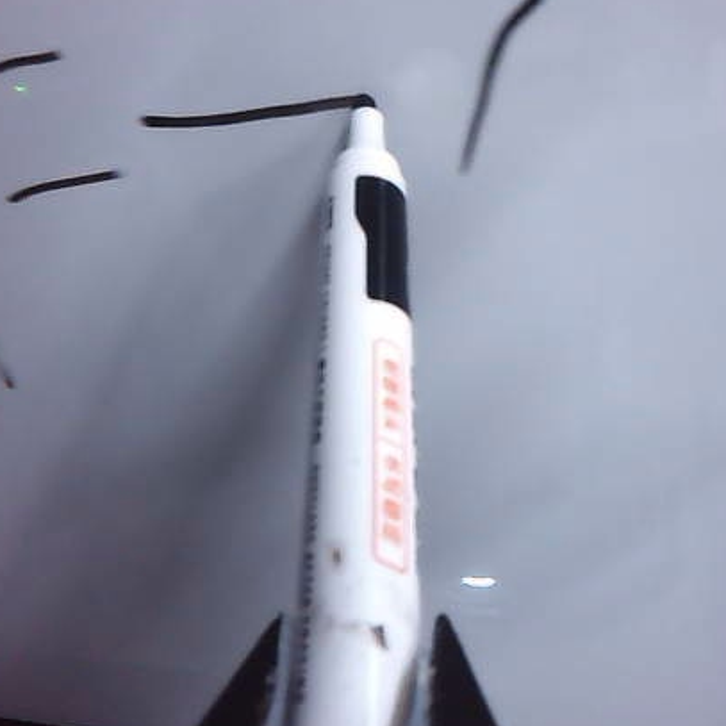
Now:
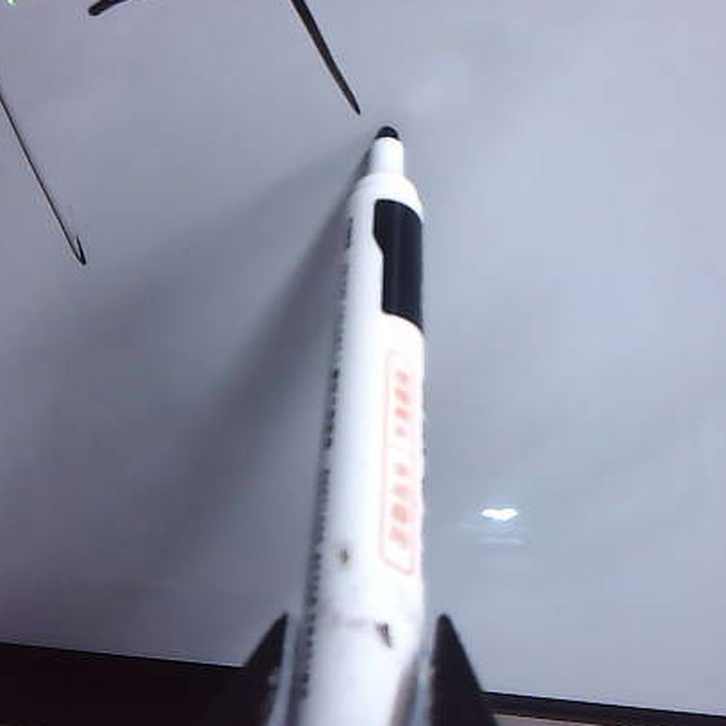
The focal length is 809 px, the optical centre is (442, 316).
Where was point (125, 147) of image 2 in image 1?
[40, 301]
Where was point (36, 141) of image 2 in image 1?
out of view
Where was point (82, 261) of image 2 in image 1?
[8, 388]
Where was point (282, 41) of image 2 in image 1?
[162, 229]
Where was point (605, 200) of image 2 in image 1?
[437, 359]
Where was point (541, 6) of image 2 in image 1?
hidden
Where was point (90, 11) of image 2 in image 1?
[5, 201]
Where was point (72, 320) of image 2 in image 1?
[1, 435]
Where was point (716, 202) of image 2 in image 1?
[525, 364]
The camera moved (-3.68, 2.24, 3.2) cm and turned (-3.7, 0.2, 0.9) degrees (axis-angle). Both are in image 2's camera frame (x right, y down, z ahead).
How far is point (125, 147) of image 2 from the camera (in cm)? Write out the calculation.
Match in image 1: (40, 301)
Lens distortion: small
With the camera's turn undone = (40, 301) rotated by (3.7, -0.2, -0.9) degrees = (35, 255)
Shift in y = 255 - 147 = 108 px
Pixels from centre = 255 - 316 = -61 px
Depth = (focal length * move down - pixels from centre * move ahead) / shift = (809 * 2.24 - (-61) * 3.2) / 108 = (1812.16 - (-195.2)) / 108 = 2007.36 / 108 = 18.6 cm
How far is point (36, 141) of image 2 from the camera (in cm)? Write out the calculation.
Match in image 1: out of view, so can't triangulate
Depth ~ 19.1 cm
